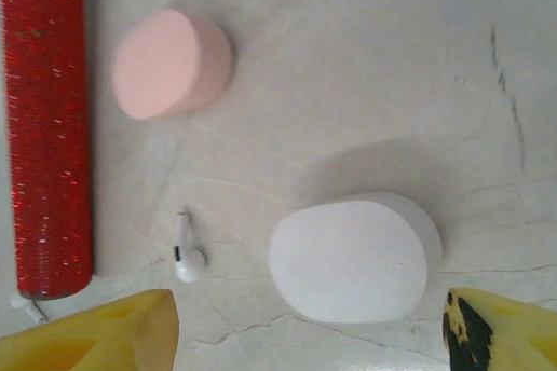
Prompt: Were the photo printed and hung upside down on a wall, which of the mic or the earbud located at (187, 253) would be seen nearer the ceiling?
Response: the earbud

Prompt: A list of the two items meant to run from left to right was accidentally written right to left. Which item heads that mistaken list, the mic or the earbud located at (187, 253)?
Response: the earbud

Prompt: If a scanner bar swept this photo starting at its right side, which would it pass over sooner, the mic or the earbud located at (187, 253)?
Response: the earbud

